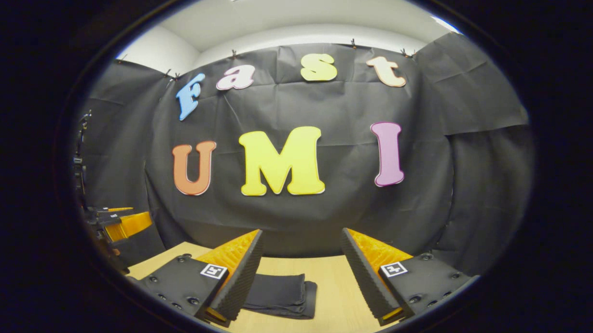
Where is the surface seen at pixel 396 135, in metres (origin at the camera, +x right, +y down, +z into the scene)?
(0.486, -0.176, 0.627)

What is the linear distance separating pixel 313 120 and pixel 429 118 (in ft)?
2.318

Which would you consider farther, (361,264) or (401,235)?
(401,235)

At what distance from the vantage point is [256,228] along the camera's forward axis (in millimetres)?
626

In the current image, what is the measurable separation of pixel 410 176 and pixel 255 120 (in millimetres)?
823

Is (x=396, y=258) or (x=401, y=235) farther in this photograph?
(x=401, y=235)

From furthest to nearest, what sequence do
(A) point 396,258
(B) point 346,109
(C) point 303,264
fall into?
(B) point 346,109
(C) point 303,264
(A) point 396,258

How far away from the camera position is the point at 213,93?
68.2cm

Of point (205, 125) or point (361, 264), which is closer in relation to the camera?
point (361, 264)

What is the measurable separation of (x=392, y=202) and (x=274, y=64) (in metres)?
1.072

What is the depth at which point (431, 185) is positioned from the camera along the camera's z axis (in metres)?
0.598

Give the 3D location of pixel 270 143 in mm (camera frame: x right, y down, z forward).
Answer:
(-116, -115, 678)

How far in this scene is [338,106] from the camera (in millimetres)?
686

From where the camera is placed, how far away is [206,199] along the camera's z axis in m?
0.619

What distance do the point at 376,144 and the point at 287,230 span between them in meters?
0.584

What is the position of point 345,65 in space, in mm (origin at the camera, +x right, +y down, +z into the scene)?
(295, -709, 732)

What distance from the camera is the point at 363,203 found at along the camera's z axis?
60.9 centimetres

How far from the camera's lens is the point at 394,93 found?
66.9 centimetres

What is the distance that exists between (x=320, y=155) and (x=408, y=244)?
29.68 inches

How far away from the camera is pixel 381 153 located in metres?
0.622

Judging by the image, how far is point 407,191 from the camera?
24.25 inches

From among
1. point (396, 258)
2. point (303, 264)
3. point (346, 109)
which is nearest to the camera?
point (396, 258)

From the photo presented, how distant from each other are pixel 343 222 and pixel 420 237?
0.537 metres
